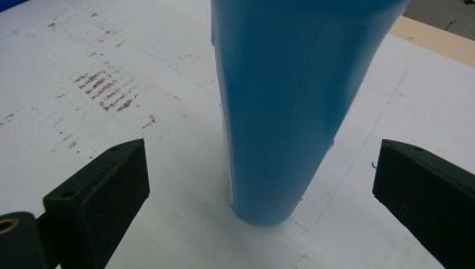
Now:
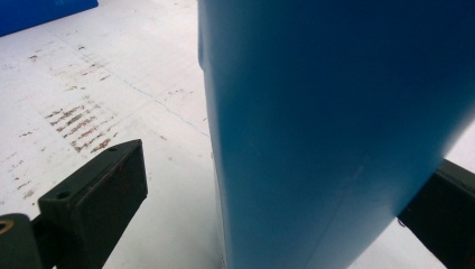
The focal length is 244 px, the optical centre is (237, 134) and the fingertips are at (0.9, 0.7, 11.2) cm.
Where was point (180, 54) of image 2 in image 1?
[187, 19]
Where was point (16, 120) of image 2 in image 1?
[49, 84]
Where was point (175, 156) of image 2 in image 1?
[188, 113]
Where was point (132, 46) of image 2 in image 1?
[142, 12]
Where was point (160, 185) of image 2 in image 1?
[177, 137]
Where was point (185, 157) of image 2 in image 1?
[196, 114]
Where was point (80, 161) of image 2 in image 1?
[109, 119]
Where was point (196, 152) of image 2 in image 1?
[205, 110]
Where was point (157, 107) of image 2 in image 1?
[170, 70]
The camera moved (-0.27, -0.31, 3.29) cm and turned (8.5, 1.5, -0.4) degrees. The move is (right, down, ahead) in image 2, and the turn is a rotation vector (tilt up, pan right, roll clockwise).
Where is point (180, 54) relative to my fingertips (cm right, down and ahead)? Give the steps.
Same point in image 1: (187, 19)
Lens distortion: small
Without the rotation = (187, 19) rotated by (-8.5, -1.5, 0.4) degrees = (184, 60)
Parallax in y = 60 - 54 = 6 px, too small to triangulate
Depth ≈ 28.9 cm
Right of the camera = (x - centre x) × depth / focal length = (180 - 237) × 28.9 / 244 = -6.8 cm
Down from the camera = (y - centre y) × depth / focal length = (54 - 134) × 28.9 / 244 = -9.5 cm
From the fingertips = (right, down, depth) - fingertips = (-6.8, -9.5, 28.9) - (0.9, 0.7, 11.2) = (-7.7, -10.2, 17.7) cm
Between the fingers? no
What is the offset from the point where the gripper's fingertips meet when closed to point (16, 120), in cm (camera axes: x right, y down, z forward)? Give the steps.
Same point in image 1: (49, 84)
Lens distortion: small
Without the rotation = (49, 84) rotated by (-8.5, -1.5, 0.4) degrees = (43, 119)
Parallax in x = 43 - 16 = 27 px
Pixels from centre = 43 - 237 = -194 px
Depth = (focal length × move right - pixels from centre × move ahead) / parallax = (244 × (-0.27) - (-194) × 3.29) / 27 = (-65.88 - (-638.26)) / 27 = 572.38 / 27 = 21.2 cm
Right of the camera ≈ -19.4 cm
Down from the camera ≈ -1.2 cm
From the fingertips = (right, down, depth) - fingertips = (-19.4, -1.2, 21.2) - (0.9, 0.7, 11.2) = (-20.3, -1.9, 10.0) cm
Between the fingers? no
